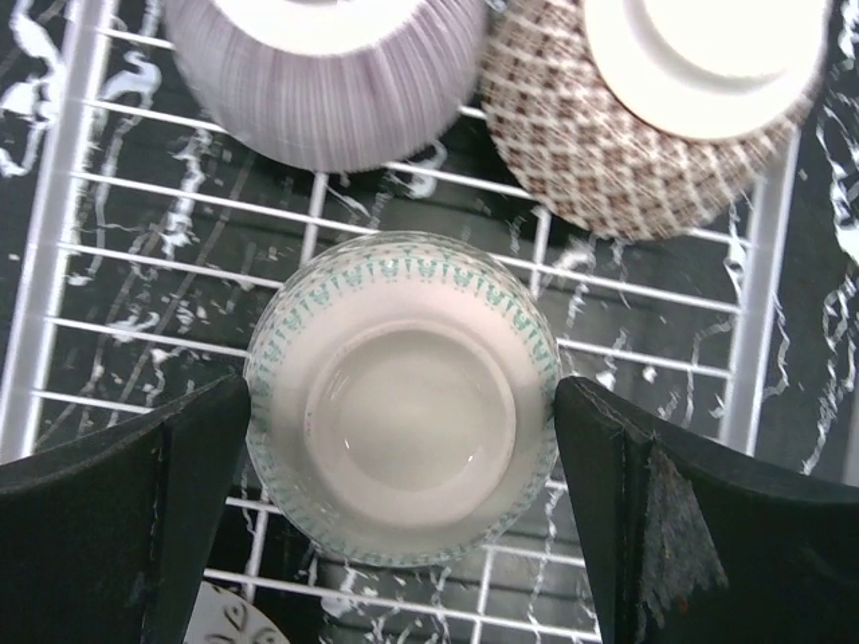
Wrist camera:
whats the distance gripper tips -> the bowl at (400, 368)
2.0 cm away.
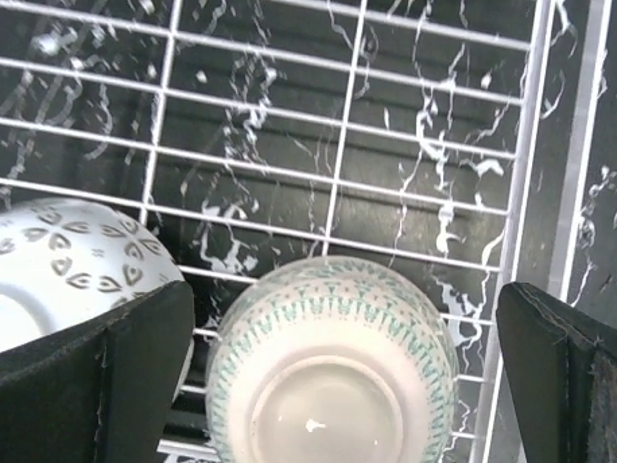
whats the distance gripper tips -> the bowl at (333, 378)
4.8 cm away.
